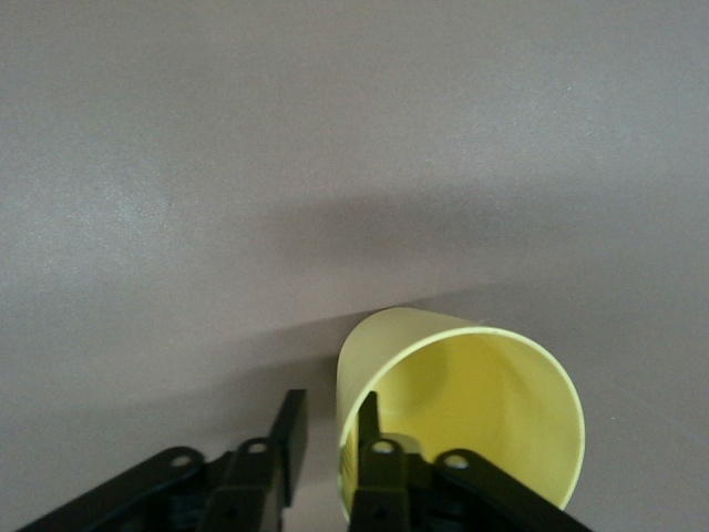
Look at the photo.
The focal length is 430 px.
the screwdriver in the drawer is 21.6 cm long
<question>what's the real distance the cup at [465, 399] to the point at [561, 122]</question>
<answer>136 millimeters</answer>
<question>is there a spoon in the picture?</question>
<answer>no, there isn't</answer>
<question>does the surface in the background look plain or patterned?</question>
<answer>plain, no pattern</answer>
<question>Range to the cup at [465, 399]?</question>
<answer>186 millimeters</answer>
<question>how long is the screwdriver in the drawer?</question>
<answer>the screwdriver in the drawer is 21.6 cm long.</answer>
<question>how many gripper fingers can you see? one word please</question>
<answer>two</answer>
